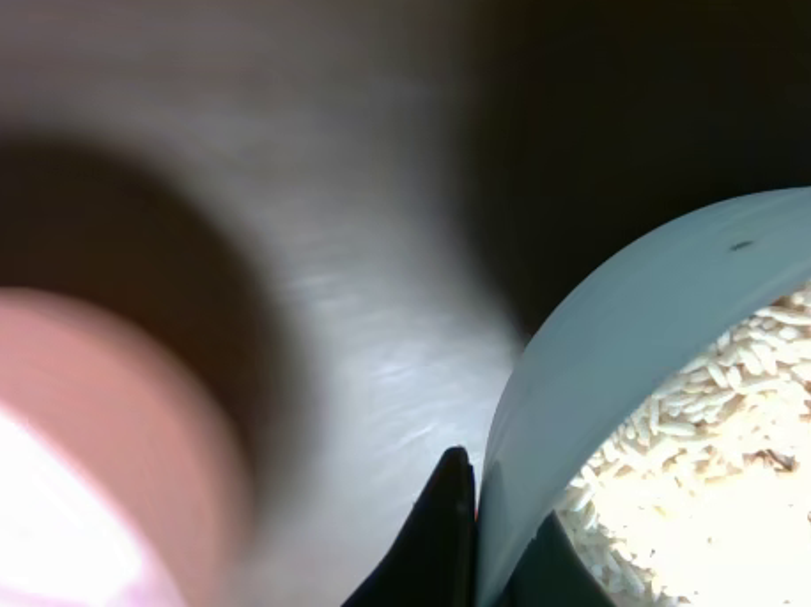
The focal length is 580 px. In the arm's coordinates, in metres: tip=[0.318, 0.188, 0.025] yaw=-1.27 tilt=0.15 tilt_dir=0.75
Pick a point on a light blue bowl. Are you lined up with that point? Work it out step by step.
Light blue bowl: pixel (735, 253)
Going straight down, the gripper lands at: (486, 400)
Offset right in the picture ≈ 0.034 m
Offset up in the picture ≈ 0.043 m
Picture right, in the arm's axes = (cos(yaw), sin(yaw)) = (cos(-1.27), sin(-1.27)) = (0.296, -0.955)
Picture up, in the arm's axes = (-sin(yaw), cos(yaw)) = (0.955, 0.296)
Move = offset right × picture right + offset up × picture up = 0.034 × (0.296, -0.955) + 0.043 × (0.955, 0.296) = (0.051, -0.020) m
Goal = tip + move = (0.318, 0.188) + (0.051, -0.020) = (0.369, 0.168) m
Length of the move = √(0.051² + (-0.020)²) = 0.055 m
Lined up (within 0.02 m)? 0.055 ≥ 0.02, so no
